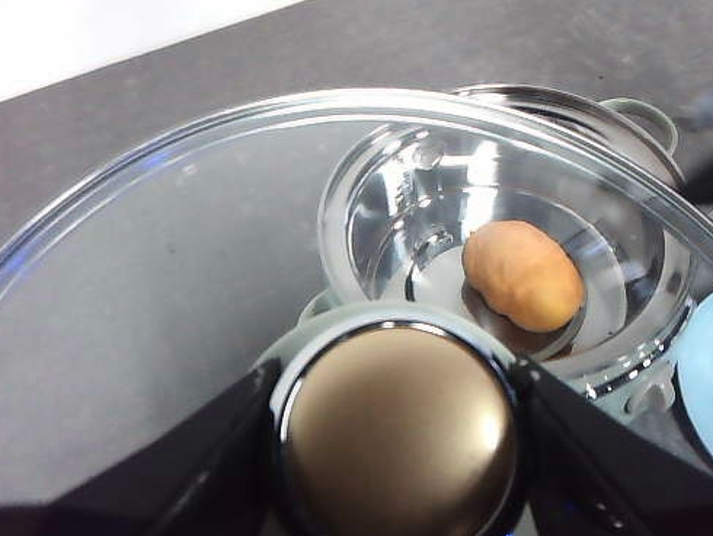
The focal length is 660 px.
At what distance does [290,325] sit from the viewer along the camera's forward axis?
0.541 meters

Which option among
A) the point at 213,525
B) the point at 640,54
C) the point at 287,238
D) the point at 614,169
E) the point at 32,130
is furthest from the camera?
the point at 32,130

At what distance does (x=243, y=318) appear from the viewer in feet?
1.818

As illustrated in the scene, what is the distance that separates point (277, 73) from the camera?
733 mm

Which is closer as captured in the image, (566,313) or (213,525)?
(213,525)

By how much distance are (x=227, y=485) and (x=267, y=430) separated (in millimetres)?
16

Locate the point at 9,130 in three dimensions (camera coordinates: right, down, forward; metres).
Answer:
(-0.372, -0.149, 0.733)

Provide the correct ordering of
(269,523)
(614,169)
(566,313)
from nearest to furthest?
(269,523) < (614,169) < (566,313)

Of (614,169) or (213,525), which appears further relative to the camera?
(614,169)

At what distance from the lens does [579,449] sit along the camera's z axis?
0.092 metres

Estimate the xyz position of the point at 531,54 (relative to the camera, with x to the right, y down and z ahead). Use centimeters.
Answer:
(18.9, -23.0, 69.5)

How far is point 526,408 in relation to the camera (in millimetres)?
114

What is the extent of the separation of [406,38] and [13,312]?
18.90 inches

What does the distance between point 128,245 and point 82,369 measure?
0.398ft

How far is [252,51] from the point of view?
76.2 cm

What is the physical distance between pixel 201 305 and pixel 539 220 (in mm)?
287

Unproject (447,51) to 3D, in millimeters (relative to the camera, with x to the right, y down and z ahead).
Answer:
(100, -238, 714)

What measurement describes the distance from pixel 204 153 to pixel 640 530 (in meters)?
0.146

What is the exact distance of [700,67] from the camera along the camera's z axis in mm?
655

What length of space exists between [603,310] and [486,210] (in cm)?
10.5

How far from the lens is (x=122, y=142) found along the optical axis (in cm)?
70.0

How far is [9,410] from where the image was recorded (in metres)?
0.538
